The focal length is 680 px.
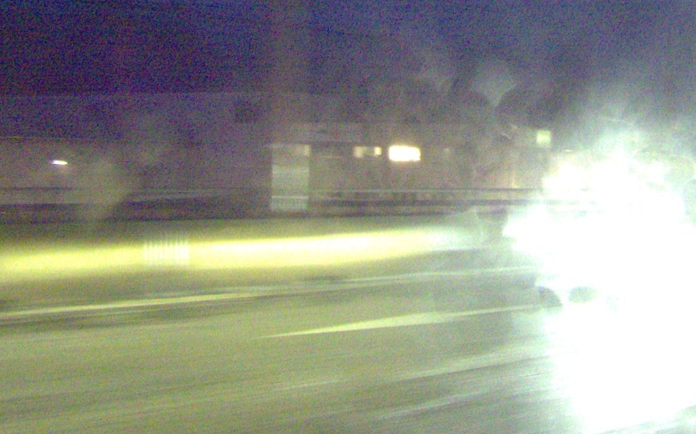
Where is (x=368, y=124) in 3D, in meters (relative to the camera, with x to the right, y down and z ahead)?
(1.90, -8.05, 60.94)

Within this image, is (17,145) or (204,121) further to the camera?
(204,121)

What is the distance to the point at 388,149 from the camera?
60139mm

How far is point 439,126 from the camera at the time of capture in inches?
2245

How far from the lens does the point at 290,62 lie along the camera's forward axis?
8581 mm

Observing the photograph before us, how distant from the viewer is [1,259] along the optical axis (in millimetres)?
6965

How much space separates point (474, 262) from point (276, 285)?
9.39 ft

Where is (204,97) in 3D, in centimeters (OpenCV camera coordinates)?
(-1510, -1228, 7282)

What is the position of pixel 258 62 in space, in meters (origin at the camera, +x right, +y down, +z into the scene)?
(-1.10, -1.85, 8.45)

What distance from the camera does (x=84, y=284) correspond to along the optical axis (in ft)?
23.8

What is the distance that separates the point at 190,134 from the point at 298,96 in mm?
68033

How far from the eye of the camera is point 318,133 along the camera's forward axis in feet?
212

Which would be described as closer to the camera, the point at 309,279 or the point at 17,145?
the point at 309,279

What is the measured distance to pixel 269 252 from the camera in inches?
321

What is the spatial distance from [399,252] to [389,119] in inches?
2031

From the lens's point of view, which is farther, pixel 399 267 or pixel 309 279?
pixel 399 267

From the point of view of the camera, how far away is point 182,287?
7577 millimetres

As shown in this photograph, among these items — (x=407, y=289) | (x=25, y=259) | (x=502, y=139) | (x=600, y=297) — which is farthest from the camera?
(x=502, y=139)

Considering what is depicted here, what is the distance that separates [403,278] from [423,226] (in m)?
0.76

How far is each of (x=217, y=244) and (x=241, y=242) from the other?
282mm

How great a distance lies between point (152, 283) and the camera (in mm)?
7497

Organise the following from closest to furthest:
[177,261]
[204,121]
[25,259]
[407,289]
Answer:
[25,259], [177,261], [407,289], [204,121]

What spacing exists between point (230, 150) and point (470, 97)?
28.7m
